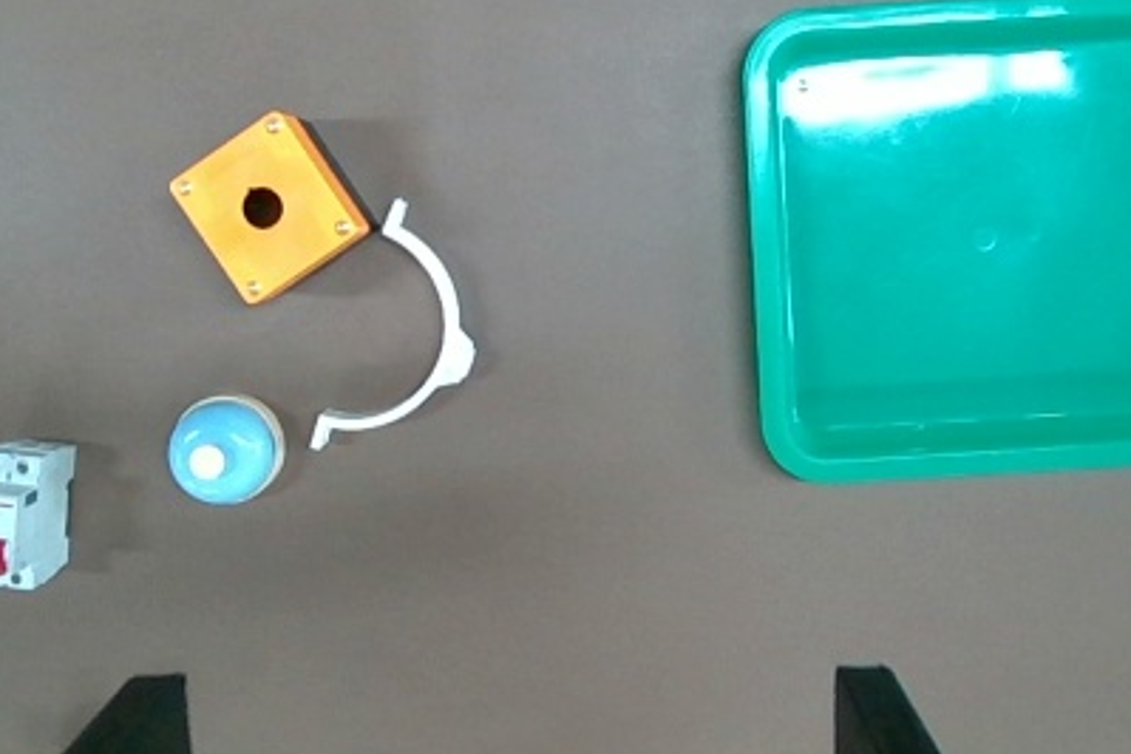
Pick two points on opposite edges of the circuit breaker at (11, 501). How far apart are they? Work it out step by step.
Physical span ≈ 8.0 cm
Edge pixels: (6, 586), (15, 442)
Apparent span = √((15 - 6)² + (586 - 442)²) = 144 px
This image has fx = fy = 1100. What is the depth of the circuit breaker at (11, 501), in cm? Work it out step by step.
Distance = focal length · physical span / apparent span = 1100 · 8.0 / 144 = 61.1 cm
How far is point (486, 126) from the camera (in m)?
0.632
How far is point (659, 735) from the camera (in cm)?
66.0
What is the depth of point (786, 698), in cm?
65.7
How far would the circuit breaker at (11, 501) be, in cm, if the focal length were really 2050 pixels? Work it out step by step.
Distance = focal length · physical span / apparent span = 2050 · 8.0 / 144 = 113.9 cm
